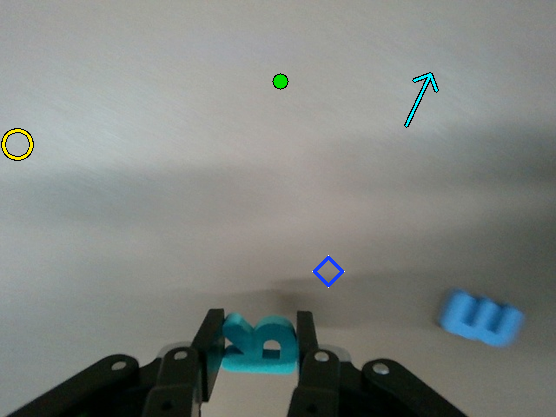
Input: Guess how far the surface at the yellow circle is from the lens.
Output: 18.5 centimetres.
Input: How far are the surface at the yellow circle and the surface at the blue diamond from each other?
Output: 18.7 centimetres.
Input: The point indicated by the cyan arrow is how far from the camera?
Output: 16.7 centimetres.
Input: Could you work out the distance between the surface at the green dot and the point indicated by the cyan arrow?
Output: 7.6 centimetres.
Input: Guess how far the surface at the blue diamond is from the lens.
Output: 19.1 centimetres.
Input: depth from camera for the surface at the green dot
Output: 17.1 centimetres.
